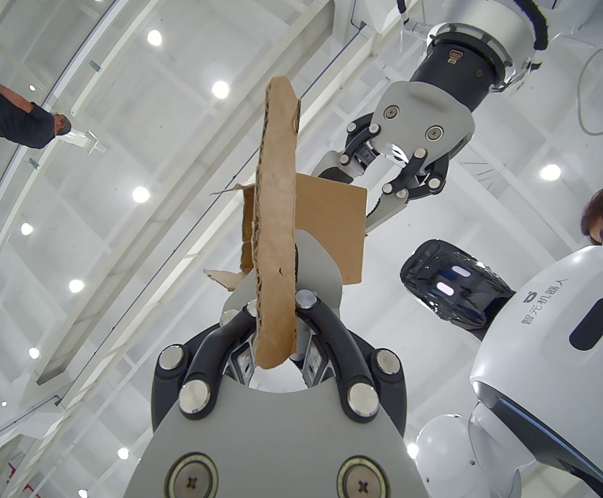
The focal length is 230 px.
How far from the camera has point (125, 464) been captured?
5401 mm

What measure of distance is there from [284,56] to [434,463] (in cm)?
389.0

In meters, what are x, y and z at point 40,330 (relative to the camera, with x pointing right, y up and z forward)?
(-5.517, -1.982, 4.821)

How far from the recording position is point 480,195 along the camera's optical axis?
129.19 inches

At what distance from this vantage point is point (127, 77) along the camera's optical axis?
11.674 feet

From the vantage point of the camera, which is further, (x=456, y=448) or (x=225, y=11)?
(x=225, y=11)

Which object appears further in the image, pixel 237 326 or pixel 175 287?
pixel 175 287

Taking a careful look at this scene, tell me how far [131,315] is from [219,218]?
8.358ft

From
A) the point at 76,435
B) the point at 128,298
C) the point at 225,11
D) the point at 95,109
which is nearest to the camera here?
the point at 225,11

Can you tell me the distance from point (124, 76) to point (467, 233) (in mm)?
6097

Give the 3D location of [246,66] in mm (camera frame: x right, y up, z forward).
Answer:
(-600, 2660, 3330)

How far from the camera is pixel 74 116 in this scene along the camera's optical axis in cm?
320.2

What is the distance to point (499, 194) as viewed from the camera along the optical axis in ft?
10.694

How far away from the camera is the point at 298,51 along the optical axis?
3.010m

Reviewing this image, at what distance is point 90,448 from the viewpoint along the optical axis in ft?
18.354

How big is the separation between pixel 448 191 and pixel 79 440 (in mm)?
10420

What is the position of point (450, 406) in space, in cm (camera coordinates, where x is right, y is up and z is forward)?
(314.2, -312.8, 399.9)

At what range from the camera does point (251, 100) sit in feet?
10.464

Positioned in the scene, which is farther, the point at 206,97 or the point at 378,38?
the point at 206,97

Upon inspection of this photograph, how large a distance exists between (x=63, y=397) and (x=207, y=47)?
8248 millimetres

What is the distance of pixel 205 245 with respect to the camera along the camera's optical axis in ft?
13.189

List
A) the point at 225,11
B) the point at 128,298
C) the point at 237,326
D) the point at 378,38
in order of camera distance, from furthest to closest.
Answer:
the point at 128,298 → the point at 225,11 → the point at 378,38 → the point at 237,326

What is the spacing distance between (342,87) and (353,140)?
139.20 inches
